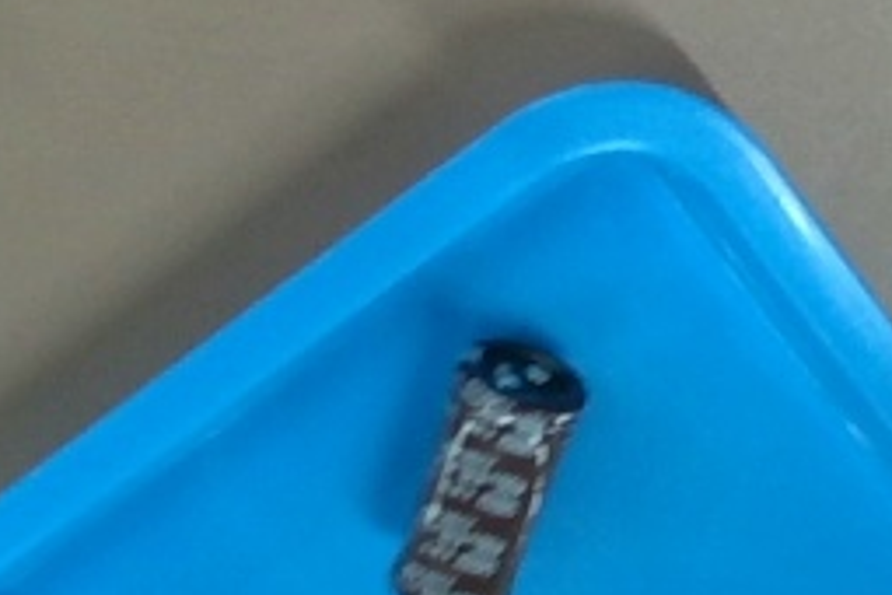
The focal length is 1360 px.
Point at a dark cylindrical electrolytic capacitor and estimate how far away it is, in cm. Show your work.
Location: (519, 397)
Opposite edges: (434, 467), (539, 506)
Size in the image = sqrt((539 - 434)^2 + (506 - 467)^2) = 112 px
True size: about 2.4 cm
Depth = focal length * true size / size in the image = 1360 * 2.4 / 112 = 29.1 cm
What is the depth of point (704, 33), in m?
0.286
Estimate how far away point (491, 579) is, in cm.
30.1
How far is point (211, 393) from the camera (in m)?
0.279
